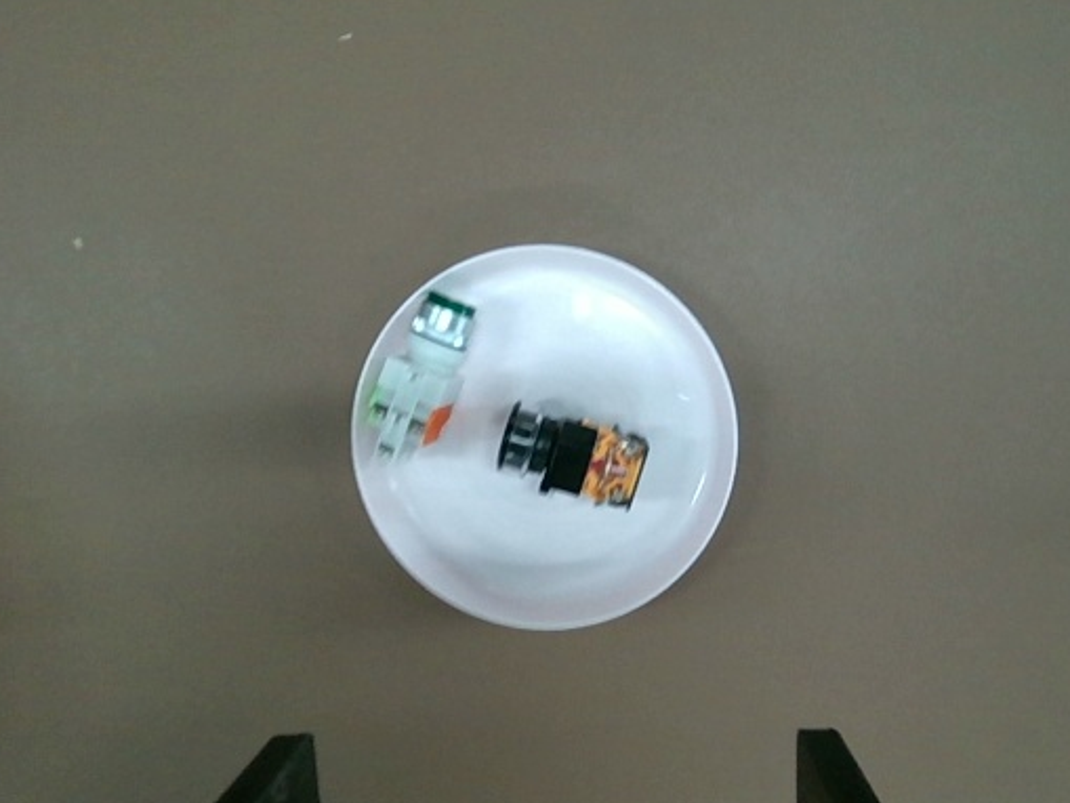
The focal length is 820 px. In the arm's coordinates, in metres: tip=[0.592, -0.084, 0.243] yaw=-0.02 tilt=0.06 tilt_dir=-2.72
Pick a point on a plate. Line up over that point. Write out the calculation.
Plate: pixel (579, 337)
Going straight down, the gripper lands at: (611, 502)
Offset right in the picture ~ -0.015 m
Offset up in the picture ~ 0.081 m
Picture right, in the arm's axes = (cos(yaw), sin(yaw)) = (cos(-0.02), sin(-0.02)) = (1.000, -0.020)
Picture up, in the arm's axes = (-sin(yaw), cos(yaw)) = (0.020, 1.000)
Move = offset right * picture right + offset up * picture up = -0.015 * (1.000, -0.020) + 0.081 * (0.020, 1.000) = (-0.013, 0.081) m
Goal = tip + move = (0.592, -0.084) + (-0.013, 0.081) = (0.579, -0.003) m
Length of the move = sqrt((-0.013)**2 + 0.081**2) = 0.082 m
Lined up before moving (within 0.02 m)? 0.082 >= 0.02, so no
